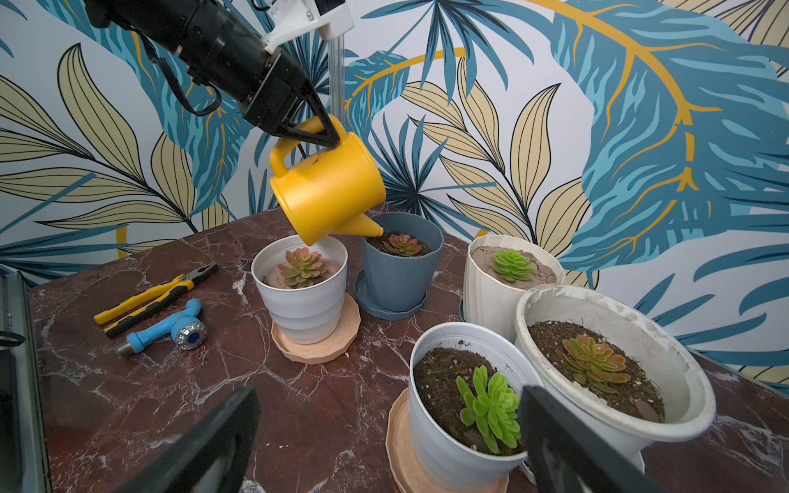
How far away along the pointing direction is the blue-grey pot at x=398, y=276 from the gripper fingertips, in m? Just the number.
0.290
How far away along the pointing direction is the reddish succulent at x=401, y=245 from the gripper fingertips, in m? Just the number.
0.345
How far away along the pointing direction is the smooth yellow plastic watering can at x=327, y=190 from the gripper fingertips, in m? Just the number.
0.238
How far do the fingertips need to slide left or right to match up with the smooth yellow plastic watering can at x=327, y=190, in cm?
left 7.0
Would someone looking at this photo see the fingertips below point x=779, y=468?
no
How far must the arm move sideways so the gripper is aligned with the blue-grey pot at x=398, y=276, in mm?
right 14
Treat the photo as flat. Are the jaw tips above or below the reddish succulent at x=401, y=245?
below
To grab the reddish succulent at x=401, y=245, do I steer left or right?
right
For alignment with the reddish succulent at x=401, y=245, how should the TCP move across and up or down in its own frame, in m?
right 0.019; down 0.120
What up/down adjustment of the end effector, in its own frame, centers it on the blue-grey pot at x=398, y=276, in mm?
down 140
